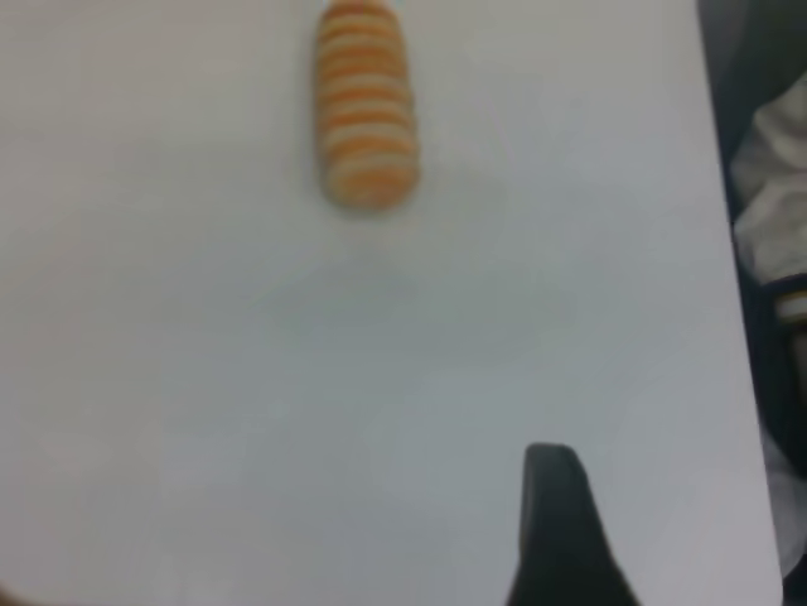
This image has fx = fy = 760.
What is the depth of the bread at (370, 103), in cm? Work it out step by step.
Real size ≈ 6.1 cm
Edge pixels: (314, 109), (412, 99)
Size in the image = √((412 − 314)² + (109 − 99)²) = 99 px
Distance from the camera = focal length × real size / size in the image = 760 × 6.1 / 99 = 46.8 cm
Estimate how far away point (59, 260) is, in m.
0.436
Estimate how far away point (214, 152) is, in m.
0.478
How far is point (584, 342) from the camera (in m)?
0.469
